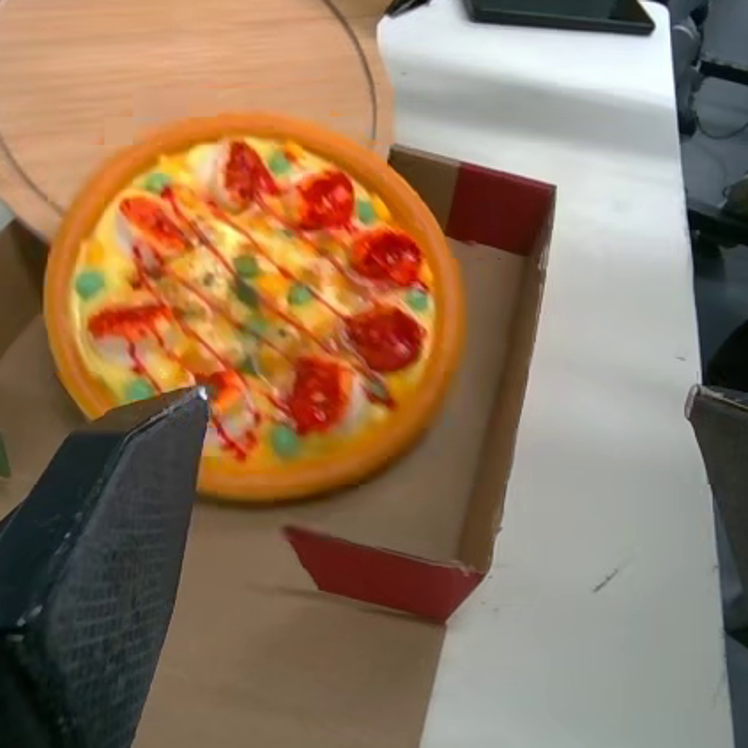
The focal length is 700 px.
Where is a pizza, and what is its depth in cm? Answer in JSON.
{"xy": [248, 273], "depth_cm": 28.4}
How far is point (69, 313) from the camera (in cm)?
26.7
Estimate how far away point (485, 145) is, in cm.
44.2
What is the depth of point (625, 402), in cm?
31.6
